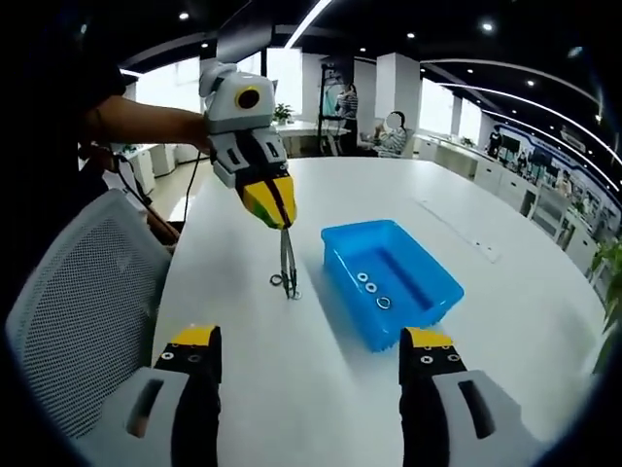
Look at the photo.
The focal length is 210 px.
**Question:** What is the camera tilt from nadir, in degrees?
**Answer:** About 56 degrees.

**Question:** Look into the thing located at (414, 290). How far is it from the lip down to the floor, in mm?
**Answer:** About 49 mm.

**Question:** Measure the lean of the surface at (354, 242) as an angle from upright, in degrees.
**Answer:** About 8 degrees.

